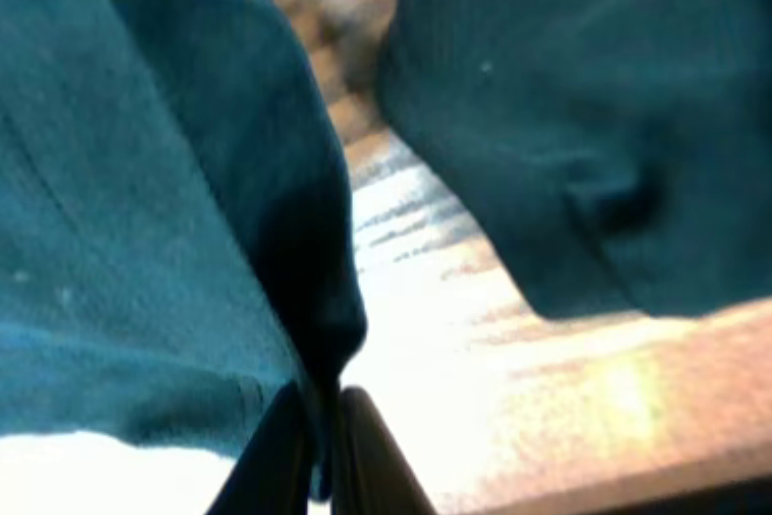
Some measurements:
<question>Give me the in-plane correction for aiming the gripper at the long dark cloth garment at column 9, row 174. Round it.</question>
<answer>5 cm left and 3 cm up.</answer>
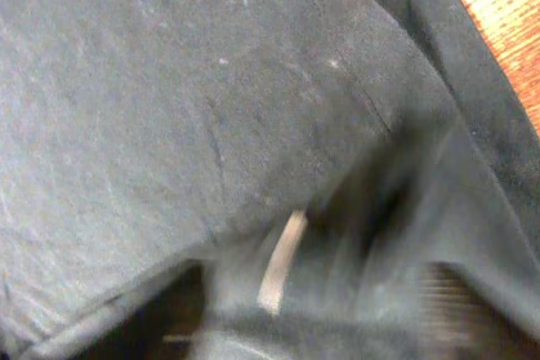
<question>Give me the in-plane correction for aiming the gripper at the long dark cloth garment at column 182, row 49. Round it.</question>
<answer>5 cm left and 3 cm up.</answer>
